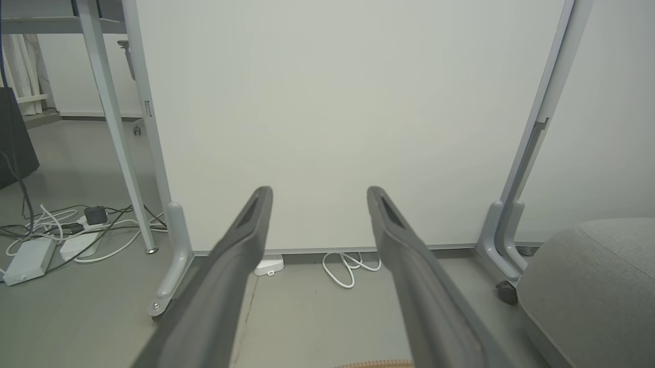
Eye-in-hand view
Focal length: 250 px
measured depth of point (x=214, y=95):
57.6 cm
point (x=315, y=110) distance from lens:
60.9 cm
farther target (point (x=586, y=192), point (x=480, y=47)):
Point (x=586, y=192)
